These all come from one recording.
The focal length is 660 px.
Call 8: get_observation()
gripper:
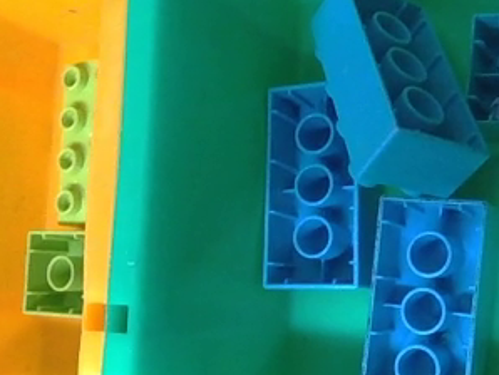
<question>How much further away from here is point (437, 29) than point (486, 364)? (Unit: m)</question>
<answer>0.029</answer>
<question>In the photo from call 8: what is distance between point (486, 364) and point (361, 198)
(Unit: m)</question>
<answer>0.060</answer>
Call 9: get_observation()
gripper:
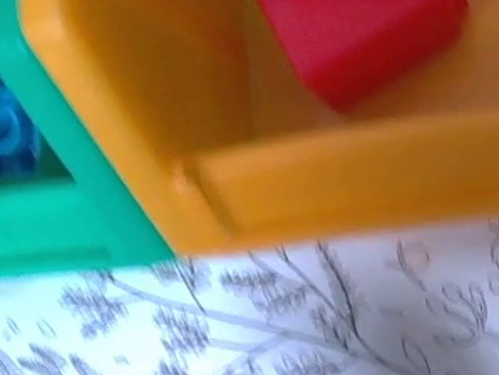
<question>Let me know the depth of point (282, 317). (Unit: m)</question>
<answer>0.183</answer>
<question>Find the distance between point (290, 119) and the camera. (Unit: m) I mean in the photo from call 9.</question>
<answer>0.181</answer>
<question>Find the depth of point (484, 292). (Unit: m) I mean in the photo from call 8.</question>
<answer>0.173</answer>
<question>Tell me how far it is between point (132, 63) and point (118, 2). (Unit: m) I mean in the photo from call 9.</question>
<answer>0.011</answer>
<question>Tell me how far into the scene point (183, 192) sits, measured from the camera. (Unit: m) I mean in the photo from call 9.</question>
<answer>0.142</answer>
